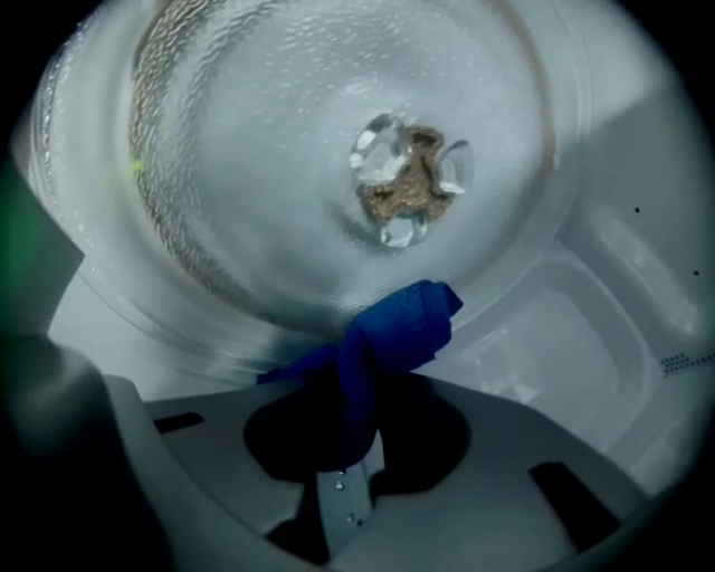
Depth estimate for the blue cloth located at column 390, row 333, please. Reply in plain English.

The camera is 8.9 centimeters from the blue cloth located at column 390, row 333.

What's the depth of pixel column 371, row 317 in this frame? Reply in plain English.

Somewhere near 9.1 centimeters.

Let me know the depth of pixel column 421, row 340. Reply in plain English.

Pixel column 421, row 340 sits about 8.8 centimeters away.

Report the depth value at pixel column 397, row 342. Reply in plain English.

I'd estimate 8.9 centimeters.

